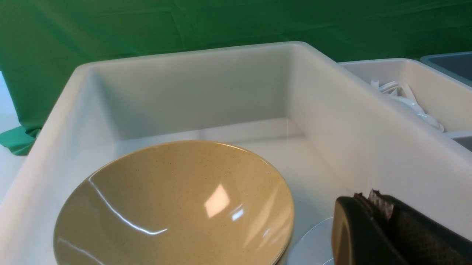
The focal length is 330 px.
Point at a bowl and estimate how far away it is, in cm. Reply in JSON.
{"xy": [177, 205], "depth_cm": 41.3}
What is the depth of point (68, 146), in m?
0.387
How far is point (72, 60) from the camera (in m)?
0.593
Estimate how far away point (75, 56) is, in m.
0.590
